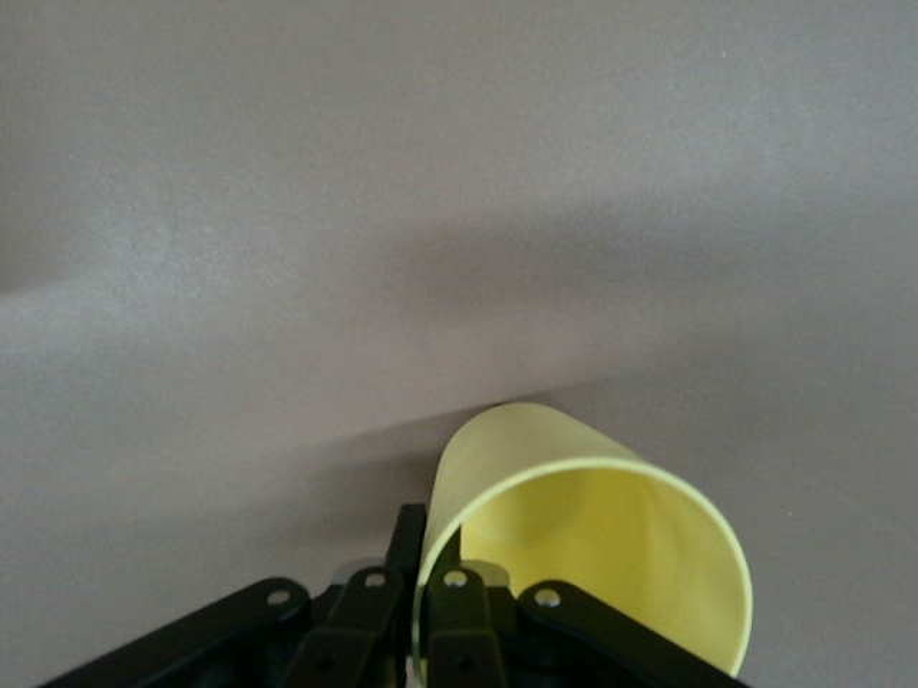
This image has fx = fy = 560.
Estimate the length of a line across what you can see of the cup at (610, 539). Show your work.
Real span: about 7.2 cm
Edges: (423, 546), (736, 536)
Span in the image = sqrt((736 - 423)^2 + (546 - 536)^2) = 313 px
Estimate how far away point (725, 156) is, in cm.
19.1
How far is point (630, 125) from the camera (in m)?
0.185
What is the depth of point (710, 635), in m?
0.136
